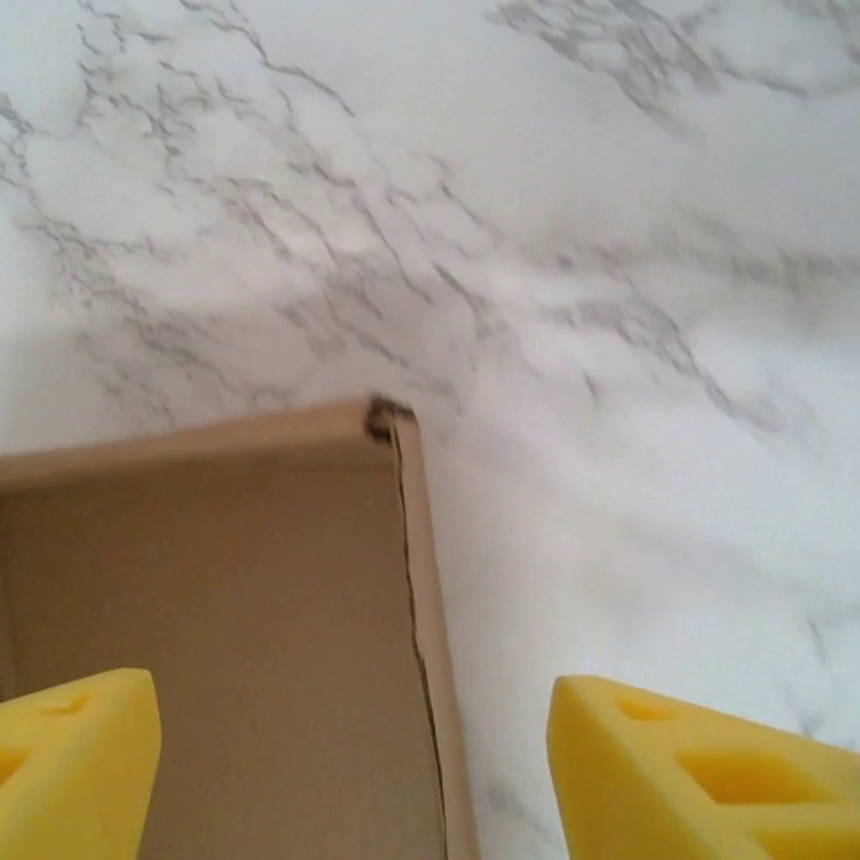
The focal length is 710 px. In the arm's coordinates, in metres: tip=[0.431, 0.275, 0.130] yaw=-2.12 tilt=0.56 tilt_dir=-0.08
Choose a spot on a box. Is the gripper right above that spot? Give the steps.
Box: pixel (244, 559)
Spot straight below the gripper: (464, 584)
Gap right in the image ~ -0.069 m
Gap up in the image ~ 0.005 m
Image right, in the arm's axes = (cos(yaw), sin(yaw)) = (cos(-2.12), sin(-2.12)) = (-0.522, -0.853)
Image up, in the arm's axes = (-sin(yaw), cos(yaw)) = (0.853, -0.522)
Move = gap right * image right + gap up * image up = -0.069 * (-0.522, -0.853) + 0.005 * (0.853, -0.522) = (0.040, 0.056) m
Goal = tip + move = (0.431, 0.275) + (0.040, 0.056) = (0.471, 0.331) m
Distance to move = sqrt(0.040**2 + 0.056**2) = 0.069 m
Lined up (within 0.02 m)? 0.069 >= 0.02, so no
